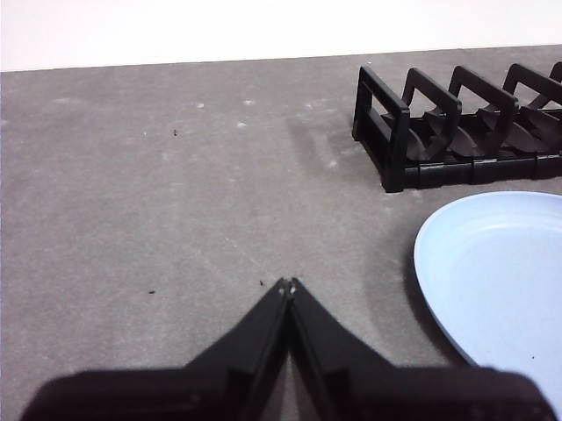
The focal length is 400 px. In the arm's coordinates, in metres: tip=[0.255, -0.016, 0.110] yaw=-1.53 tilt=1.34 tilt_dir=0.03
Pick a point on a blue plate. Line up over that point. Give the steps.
Blue plate: pixel (500, 280)
Where the gripper would land: below the picture
Offset right in the picture: about 0.144 m
Offset up in the picture: about 0.101 m
Picture right, in the arm's axes = (cos(yaw), sin(yaw)) = (cos(-1.53), sin(-1.53)) = (0.041, -0.999)
Picture up, in the arm's axes = (-sin(yaw), cos(yaw)) = (0.999, 0.041)
Move = offset right * picture right + offset up * picture up = 0.144 * (0.041, -0.999) + 0.101 * (0.999, 0.041) = (0.107, -0.140) m
Goal = tip + move = (0.255, -0.016) + (0.107, -0.140) = (0.362, -0.156) m
Distance to move = sqrt(0.107^2 + (-0.140)^2) = 0.176 m
Lined up before the move (within 0.02 m)? 0.176 >= 0.02, so no
